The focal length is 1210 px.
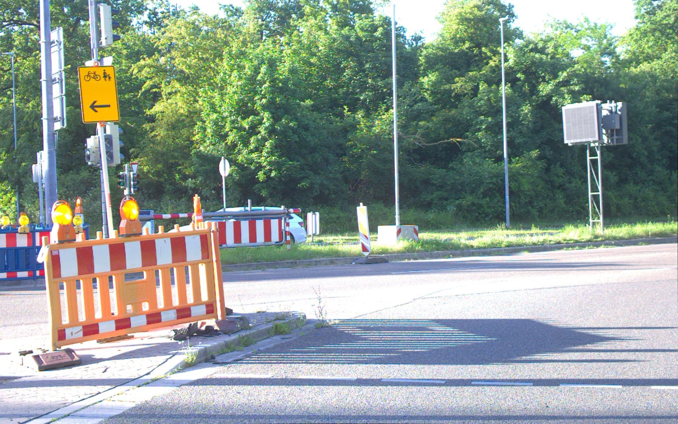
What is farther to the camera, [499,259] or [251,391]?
[499,259]

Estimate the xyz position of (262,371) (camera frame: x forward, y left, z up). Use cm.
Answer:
(1036, 64, -140)

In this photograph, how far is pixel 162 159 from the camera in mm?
59691

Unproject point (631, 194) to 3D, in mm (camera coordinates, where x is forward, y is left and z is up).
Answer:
(66166, -16136, 728)

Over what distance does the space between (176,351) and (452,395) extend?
2985mm

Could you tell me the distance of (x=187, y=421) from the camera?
27.0 ft

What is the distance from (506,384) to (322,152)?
49.9m

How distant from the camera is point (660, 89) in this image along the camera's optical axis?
242 ft

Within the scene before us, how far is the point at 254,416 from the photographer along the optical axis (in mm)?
8341

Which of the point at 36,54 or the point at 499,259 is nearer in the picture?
the point at 499,259

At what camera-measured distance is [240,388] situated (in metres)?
9.50

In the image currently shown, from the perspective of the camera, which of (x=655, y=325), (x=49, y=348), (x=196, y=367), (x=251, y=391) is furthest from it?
(x=655, y=325)

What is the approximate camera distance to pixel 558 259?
2704 cm

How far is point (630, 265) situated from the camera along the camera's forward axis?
2496cm

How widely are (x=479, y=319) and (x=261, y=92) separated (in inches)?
1661

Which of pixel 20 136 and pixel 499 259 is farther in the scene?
pixel 20 136

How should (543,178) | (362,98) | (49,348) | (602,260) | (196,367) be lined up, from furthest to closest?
(362,98) > (543,178) > (602,260) > (49,348) > (196,367)

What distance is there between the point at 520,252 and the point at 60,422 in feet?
75.9

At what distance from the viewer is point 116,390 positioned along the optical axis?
9.40 m

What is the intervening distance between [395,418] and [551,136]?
187 feet

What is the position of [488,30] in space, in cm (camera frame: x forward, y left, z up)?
(6778, -852, 988)

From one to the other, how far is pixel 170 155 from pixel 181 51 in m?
14.0

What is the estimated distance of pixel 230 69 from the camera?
63271 mm
